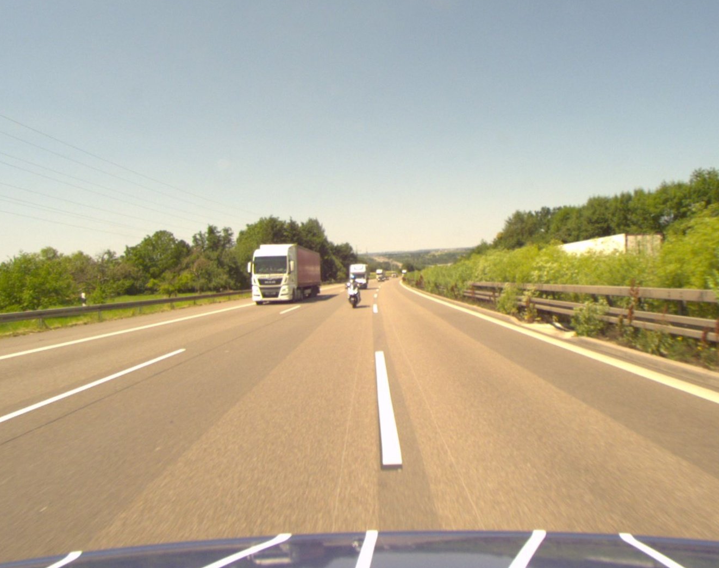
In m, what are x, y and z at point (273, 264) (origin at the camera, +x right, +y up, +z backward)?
(-5.86, 1.33, -33.98)

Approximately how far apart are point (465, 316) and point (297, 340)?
8.30 meters

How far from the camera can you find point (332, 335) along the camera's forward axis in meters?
14.4

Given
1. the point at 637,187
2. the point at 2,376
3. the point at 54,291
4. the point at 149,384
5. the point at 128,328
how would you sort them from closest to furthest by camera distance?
1. the point at 149,384
2. the point at 2,376
3. the point at 128,328
4. the point at 54,291
5. the point at 637,187

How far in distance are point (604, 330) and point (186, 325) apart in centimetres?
1512

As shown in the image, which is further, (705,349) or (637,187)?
(637,187)

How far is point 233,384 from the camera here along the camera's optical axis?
810 cm

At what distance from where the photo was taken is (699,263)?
819cm

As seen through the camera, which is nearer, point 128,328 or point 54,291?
point 128,328

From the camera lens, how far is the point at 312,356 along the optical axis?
10.5m

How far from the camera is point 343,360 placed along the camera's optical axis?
10105mm

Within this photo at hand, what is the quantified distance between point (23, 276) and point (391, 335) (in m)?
42.1

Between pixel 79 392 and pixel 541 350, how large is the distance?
8.84m

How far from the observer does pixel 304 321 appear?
19157 millimetres

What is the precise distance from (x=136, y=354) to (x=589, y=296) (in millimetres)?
10798

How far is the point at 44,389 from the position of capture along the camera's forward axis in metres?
8.22

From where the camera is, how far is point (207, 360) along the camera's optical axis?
10.5 meters

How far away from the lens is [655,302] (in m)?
8.65

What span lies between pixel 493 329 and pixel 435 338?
2.68m

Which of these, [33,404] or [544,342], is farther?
[544,342]

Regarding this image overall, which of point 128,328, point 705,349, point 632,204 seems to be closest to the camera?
point 705,349

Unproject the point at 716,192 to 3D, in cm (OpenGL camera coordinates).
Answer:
(3348, 859, -4548)

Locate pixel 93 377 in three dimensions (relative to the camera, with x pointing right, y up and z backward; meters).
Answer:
(-4.85, -1.71, -9.16)
